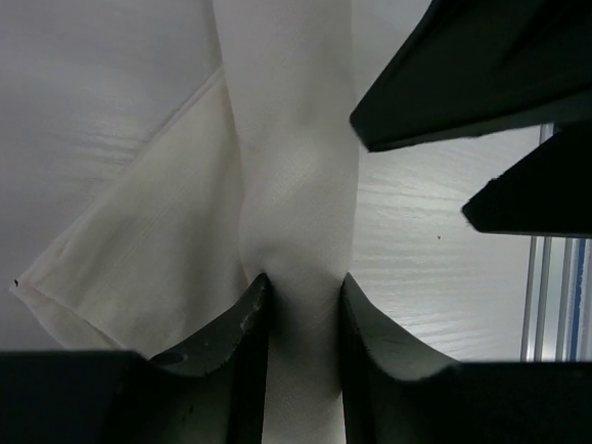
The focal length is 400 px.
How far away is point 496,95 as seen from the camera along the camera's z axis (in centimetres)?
7.3

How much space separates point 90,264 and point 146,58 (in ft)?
0.22

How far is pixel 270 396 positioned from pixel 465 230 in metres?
0.14

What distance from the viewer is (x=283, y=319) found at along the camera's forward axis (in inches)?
5.45

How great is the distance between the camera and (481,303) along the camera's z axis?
9.08 inches

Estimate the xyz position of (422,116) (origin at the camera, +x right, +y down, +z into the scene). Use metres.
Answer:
(0.027, -0.022, 0.084)

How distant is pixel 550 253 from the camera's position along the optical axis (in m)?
0.27

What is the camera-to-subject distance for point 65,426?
0.03 m

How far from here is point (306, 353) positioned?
0.452ft

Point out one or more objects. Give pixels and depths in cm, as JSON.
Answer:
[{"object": "roll", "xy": [296, 188], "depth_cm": 14.4}]

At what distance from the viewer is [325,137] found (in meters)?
0.15

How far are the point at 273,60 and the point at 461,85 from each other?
87 mm

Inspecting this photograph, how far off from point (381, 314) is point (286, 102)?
87 millimetres

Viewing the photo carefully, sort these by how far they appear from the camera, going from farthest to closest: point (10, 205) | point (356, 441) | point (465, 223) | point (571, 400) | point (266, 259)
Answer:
point (465, 223), point (266, 259), point (10, 205), point (356, 441), point (571, 400)

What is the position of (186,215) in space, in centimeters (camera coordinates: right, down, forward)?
(-3.7, -0.2, 13.8)

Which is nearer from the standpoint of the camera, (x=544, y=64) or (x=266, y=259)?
(x=544, y=64)

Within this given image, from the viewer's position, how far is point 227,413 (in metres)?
0.06

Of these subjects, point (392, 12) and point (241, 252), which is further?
point (392, 12)
